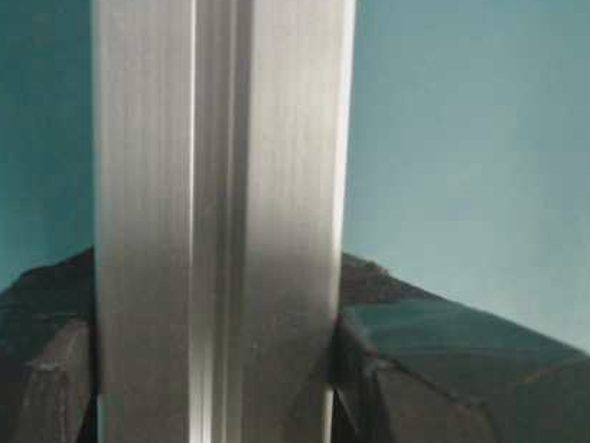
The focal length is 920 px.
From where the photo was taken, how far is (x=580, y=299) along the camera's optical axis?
21.1 centimetres

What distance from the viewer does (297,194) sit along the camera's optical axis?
0.109 m

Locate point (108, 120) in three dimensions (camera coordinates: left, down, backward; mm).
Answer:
(22, -12, -106)

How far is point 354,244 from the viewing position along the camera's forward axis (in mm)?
199

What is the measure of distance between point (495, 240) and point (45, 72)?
10.2 centimetres

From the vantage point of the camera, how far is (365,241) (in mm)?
199

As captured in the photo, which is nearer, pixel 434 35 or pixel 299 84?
pixel 299 84

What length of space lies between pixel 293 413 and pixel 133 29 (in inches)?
1.99

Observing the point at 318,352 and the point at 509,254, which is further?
the point at 509,254

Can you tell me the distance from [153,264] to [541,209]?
119 mm

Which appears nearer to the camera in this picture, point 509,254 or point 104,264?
point 104,264

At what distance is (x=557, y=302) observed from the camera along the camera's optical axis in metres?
0.210

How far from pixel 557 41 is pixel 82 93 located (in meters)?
0.097

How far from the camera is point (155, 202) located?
0.355 ft

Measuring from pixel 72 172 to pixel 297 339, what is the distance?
9.3 cm

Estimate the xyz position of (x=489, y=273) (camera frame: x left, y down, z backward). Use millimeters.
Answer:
(-43, 11, -205)

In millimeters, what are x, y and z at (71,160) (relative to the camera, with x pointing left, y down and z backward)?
(47, -13, -189)

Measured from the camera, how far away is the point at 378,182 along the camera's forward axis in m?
0.197

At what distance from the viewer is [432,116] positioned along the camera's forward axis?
0.193m

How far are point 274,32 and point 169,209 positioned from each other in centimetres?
2.4

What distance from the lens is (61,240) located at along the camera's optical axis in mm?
194
